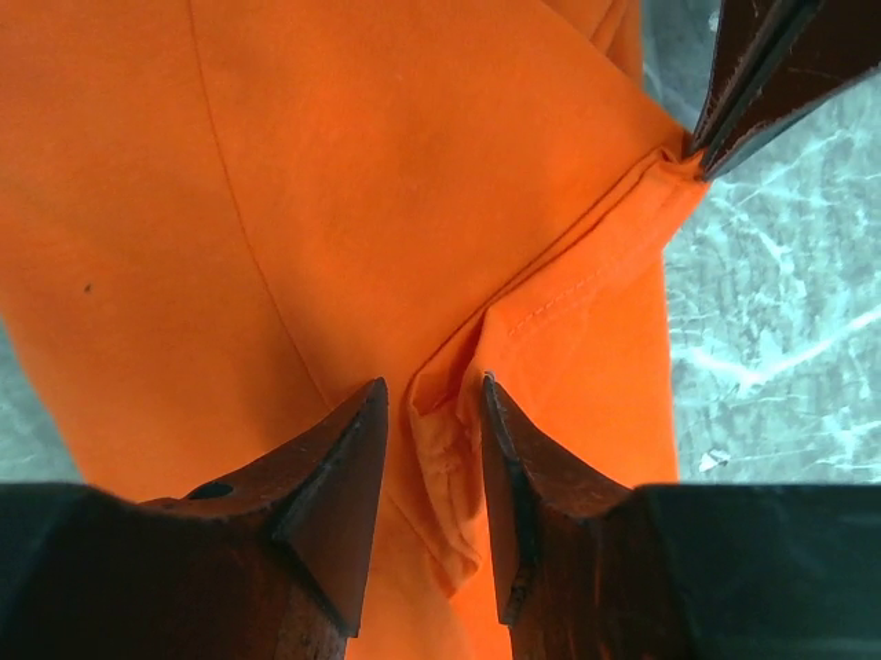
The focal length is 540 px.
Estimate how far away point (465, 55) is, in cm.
15.5
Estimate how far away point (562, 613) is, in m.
0.06
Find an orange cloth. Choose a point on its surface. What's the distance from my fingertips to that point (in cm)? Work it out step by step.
Where the fingertips would meet: at (432, 394), depth: about 14.9 cm
Orange cloth: at (273, 205), depth: about 14.9 cm
Forward = object depth - fingertip depth = 14.9 - 14.9 = 0.0 cm
Right of the fingertips: about -4.4 cm
Down from the fingertips: about -5.2 cm
Distance = sqrt(forward^2 + right^2 + down^2) = sqrt(0.0^2 + (-4.4)^2 + (-5.2)^2) = 6.8 cm
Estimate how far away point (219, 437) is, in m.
0.16
